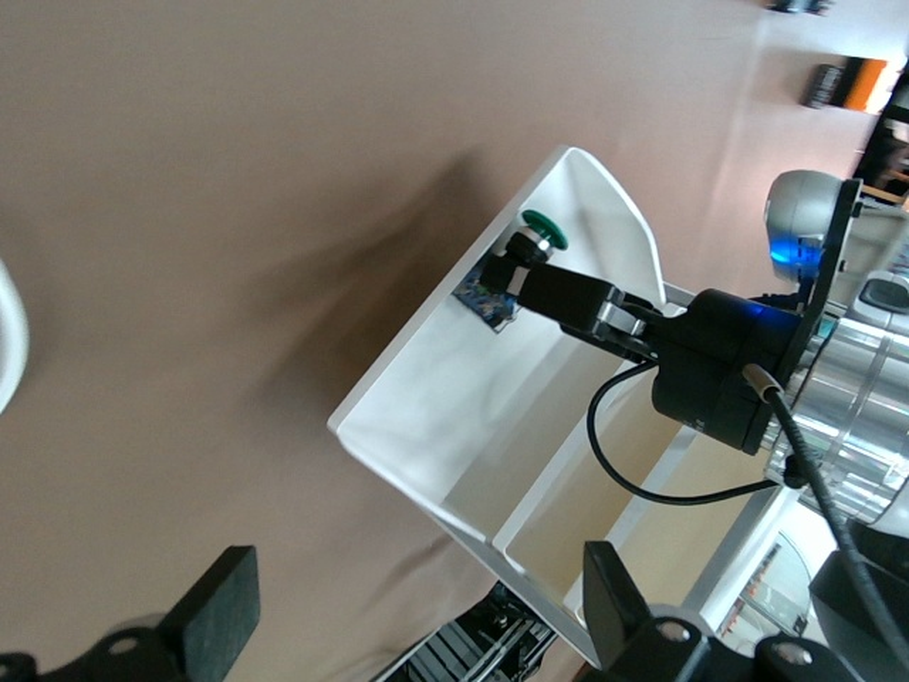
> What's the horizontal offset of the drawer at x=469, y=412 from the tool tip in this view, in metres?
0.018 metres to the right
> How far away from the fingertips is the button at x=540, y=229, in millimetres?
251 millimetres
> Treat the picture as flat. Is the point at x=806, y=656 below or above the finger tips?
below
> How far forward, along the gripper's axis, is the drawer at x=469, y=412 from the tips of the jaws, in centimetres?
28.8 centimetres
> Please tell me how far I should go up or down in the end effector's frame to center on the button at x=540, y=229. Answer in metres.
0.122 metres up
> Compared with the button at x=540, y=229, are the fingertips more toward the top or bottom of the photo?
bottom
